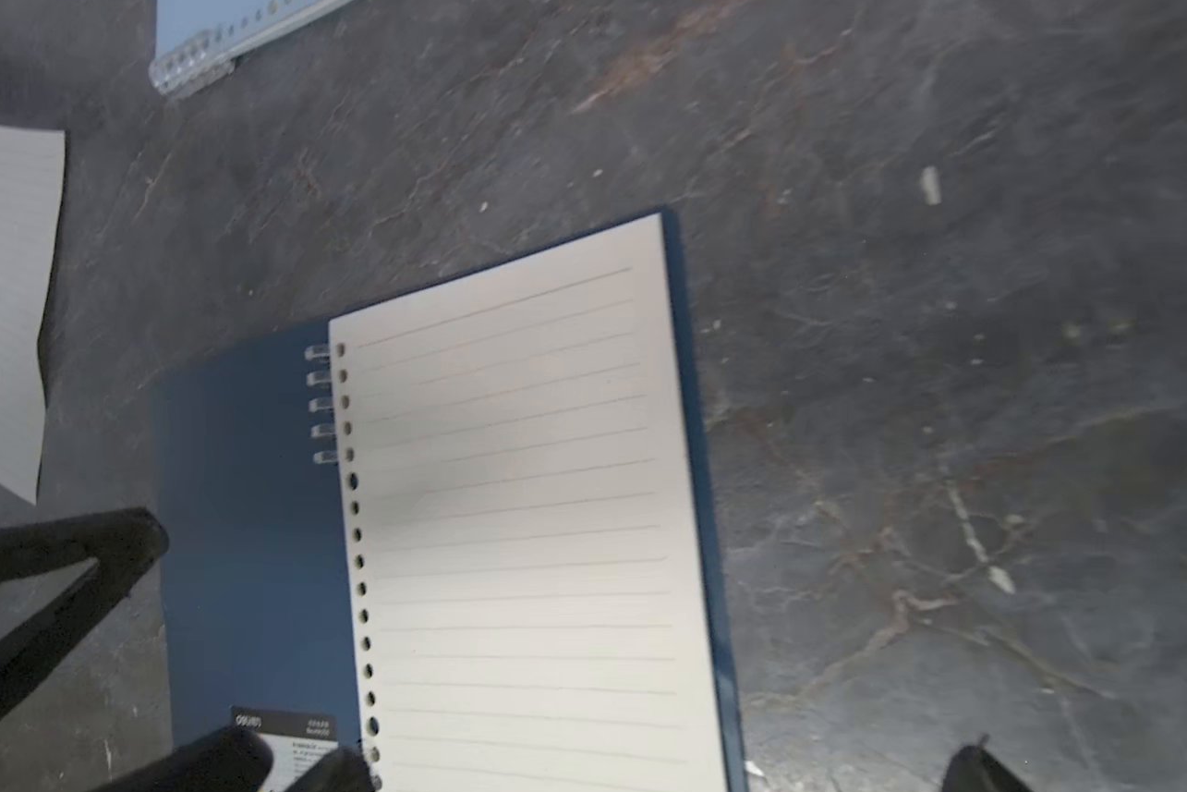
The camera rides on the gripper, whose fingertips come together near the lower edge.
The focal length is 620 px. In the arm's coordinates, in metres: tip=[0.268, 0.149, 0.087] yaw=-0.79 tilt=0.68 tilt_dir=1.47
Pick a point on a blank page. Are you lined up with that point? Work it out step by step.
Blank page: pixel (538, 707)
Going straight down, the gripper lands at: (797, 641)
Error right in the image ~ -0.085 m
Error up in the image ~ -0.032 m
Image right, in the arm's axes = (cos(yaw), sin(yaw)) = (cos(-0.79), sin(-0.79)) = (0.704, -0.710)
Image up, in the arm's axes = (-sin(yaw), cos(yaw)) = (0.710, 0.704)
Move = error right * image right + error up * image up = -0.085 * (0.704, -0.710) + (-0.032) * (0.710, 0.704) = (-0.083, 0.038) m
Target = tip + move = (0.268, 0.149) + (-0.083, 0.038) = (0.185, 0.187) m
Length of the move = sqrt((-0.083)**2 + 0.038**2) = 0.091 m
Lined up (within 0.02 m)? 0.091 >= 0.02, so no
